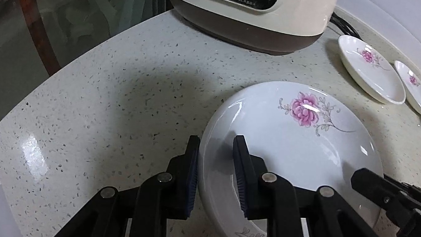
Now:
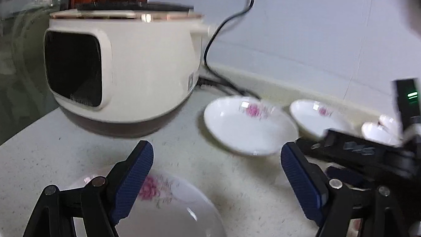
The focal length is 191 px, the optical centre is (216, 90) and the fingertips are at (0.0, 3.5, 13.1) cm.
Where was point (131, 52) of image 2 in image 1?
out of view
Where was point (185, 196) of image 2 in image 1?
[345, 123]
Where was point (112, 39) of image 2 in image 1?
out of view
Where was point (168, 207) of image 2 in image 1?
[327, 134]
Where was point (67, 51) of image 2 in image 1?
out of view
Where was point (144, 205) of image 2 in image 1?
[302, 131]
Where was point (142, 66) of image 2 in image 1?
out of view
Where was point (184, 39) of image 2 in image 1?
out of view
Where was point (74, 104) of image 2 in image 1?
[224, 3]
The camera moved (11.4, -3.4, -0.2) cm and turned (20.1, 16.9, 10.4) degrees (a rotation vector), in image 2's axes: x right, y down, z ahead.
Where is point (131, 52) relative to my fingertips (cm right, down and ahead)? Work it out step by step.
Match in image 1: out of view, so can't triangulate
Estimated depth ≈ 17.7 cm
Right of the camera ≈ -8.6 cm
Down from the camera ≈ -3.8 cm
From the fingertips = (right, down, depth) - fingertips = (-8.6, -3.8, 17.7) - (0.0, 3.5, 13.1) = (-8.6, -7.3, 4.6) cm
If I closed now, would that point be between the fingertips? no
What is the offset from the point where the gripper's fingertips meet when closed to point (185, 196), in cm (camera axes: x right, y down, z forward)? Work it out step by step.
Match in image 1: (345, 123)
Lens distortion: too large to triangulate
Estimated depth ≈ 16.0 cm
Right of the camera ≈ -2.9 cm
Down from the camera ≈ 10.1 cm
From the fingertips = (right, down, depth) - fingertips = (-2.9, 10.1, 16.0) - (0.0, 3.5, 13.1) = (-2.9, 6.6, 2.9) cm
If I closed now, would that point be between the fingertips? no
